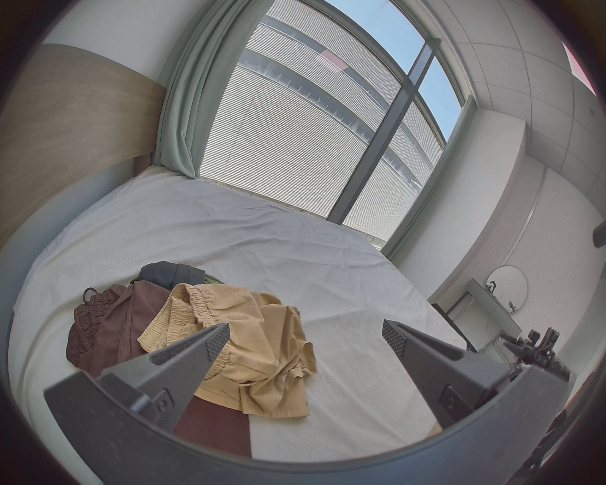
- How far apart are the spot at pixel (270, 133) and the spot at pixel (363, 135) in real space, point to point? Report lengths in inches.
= 34
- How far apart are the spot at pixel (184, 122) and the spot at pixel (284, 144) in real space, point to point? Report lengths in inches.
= 28
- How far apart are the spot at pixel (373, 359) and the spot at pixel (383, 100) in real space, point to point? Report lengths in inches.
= 76
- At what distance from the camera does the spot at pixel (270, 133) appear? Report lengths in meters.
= 1.03
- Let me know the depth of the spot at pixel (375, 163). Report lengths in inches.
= 53
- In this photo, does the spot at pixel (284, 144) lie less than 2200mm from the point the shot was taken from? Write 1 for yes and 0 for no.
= 1
